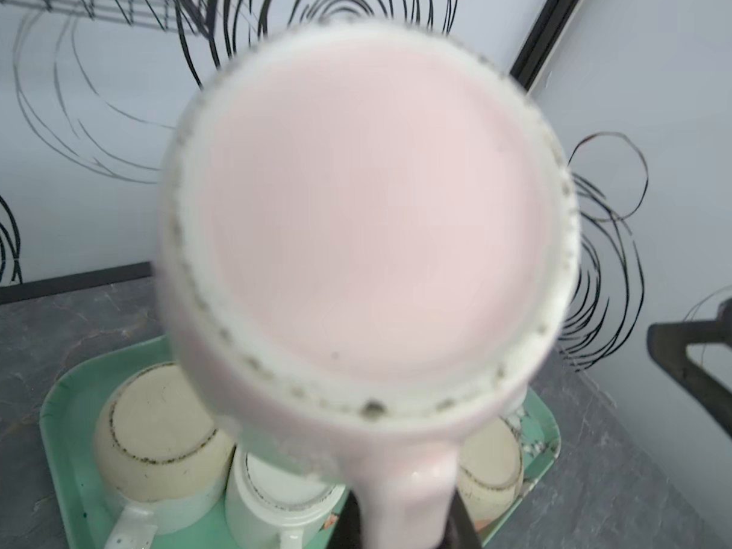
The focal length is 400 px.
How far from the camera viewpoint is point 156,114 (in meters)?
0.406

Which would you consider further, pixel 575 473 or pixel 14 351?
pixel 575 473

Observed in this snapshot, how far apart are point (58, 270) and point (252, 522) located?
1.119 feet

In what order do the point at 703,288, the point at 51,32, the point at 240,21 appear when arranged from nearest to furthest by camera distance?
the point at 51,32 < the point at 240,21 < the point at 703,288

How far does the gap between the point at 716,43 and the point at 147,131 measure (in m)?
0.629

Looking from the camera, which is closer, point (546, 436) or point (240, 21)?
point (240, 21)

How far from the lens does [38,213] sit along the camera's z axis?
41.2 cm

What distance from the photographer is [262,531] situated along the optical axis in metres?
0.285

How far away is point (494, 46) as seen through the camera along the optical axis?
0.557 meters

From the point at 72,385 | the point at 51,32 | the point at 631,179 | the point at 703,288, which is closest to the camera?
the point at 51,32

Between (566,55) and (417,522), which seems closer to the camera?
(417,522)

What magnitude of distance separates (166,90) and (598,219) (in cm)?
56.7

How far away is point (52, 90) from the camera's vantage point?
353 millimetres

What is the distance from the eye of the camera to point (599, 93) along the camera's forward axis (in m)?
0.536

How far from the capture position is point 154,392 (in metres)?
0.288

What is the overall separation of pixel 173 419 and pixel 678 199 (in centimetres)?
59.5

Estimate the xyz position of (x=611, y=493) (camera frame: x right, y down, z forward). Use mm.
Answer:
(293, 242, 458)

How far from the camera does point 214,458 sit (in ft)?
0.923

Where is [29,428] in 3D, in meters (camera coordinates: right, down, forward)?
(-0.260, 0.111, 0.344)

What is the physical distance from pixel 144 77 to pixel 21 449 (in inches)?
11.74

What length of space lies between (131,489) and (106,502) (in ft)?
0.234

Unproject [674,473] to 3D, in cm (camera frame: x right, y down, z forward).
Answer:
(44.1, 26.5, 54.2)

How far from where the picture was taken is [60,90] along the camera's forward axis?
356 millimetres
